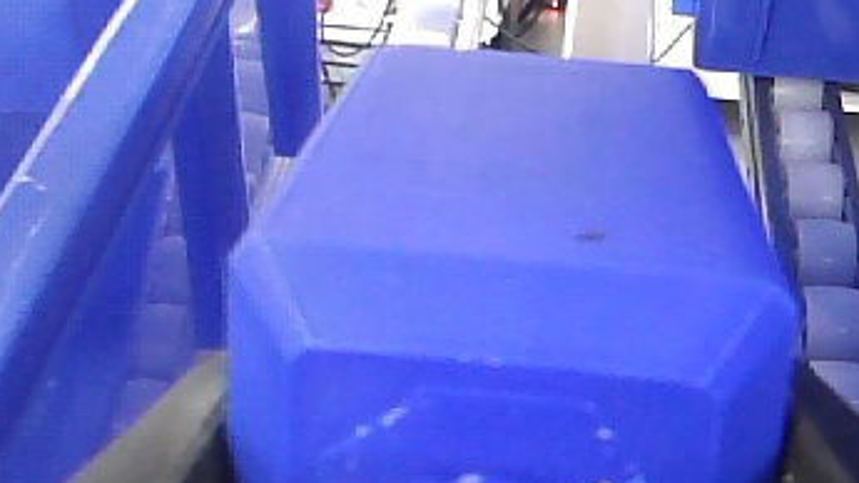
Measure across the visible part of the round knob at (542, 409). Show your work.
Physical span ≈ 4.5 cm
Edges: (230, 409), (790, 409)
Span in the image = 790 − 230 = 560 px
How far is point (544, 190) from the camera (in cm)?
11.1
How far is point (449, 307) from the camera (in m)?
0.093
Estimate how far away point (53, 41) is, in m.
0.496
